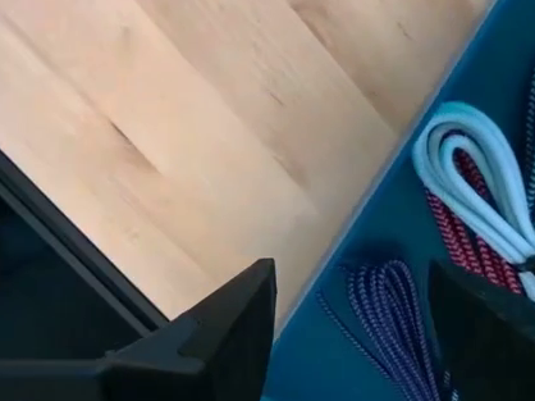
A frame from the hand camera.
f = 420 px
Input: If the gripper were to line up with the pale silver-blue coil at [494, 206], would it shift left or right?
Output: right
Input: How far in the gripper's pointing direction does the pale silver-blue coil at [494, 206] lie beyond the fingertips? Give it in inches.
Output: about 1.6 in
